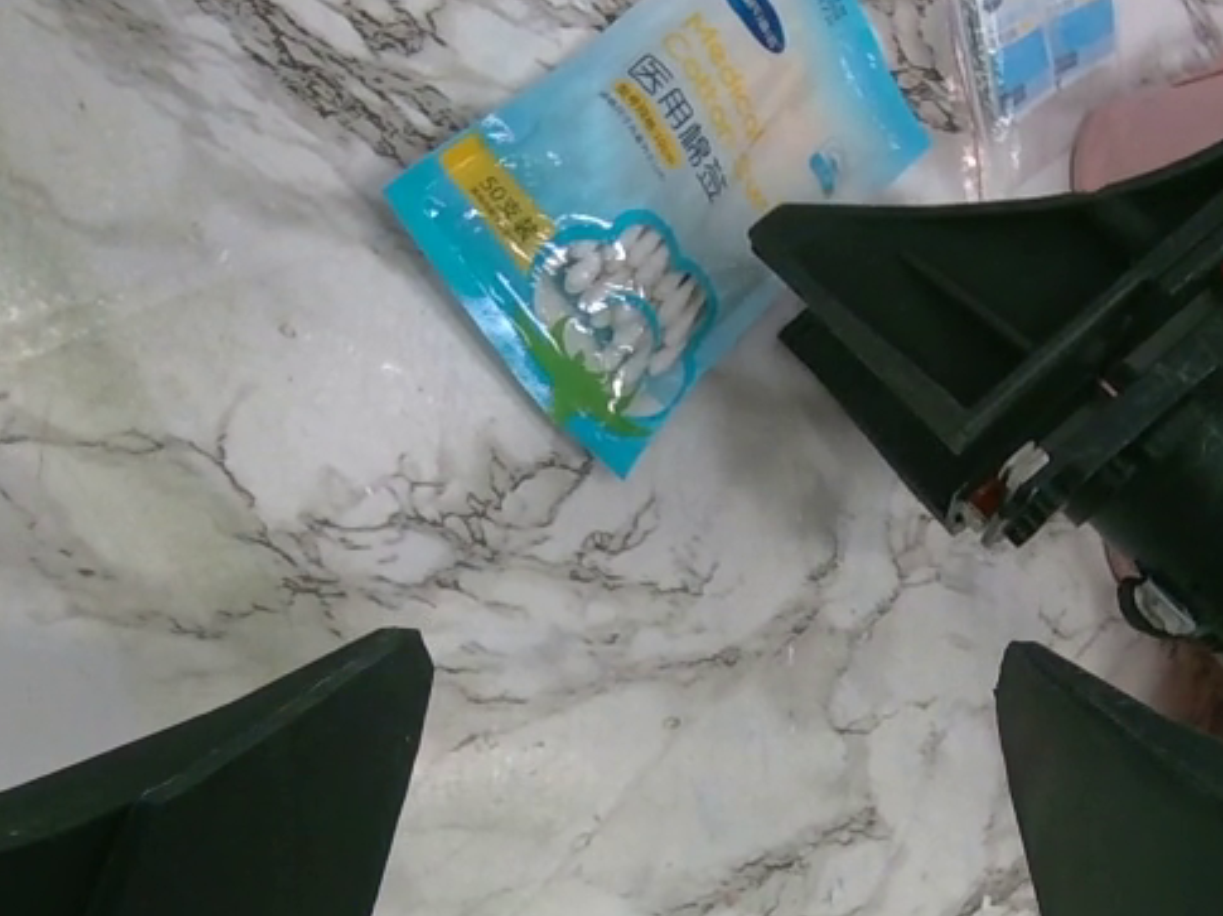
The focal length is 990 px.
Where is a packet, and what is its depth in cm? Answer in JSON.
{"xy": [588, 215], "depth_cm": 25.7}
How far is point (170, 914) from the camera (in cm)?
8.3
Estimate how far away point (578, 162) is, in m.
0.254
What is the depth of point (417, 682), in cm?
14.5
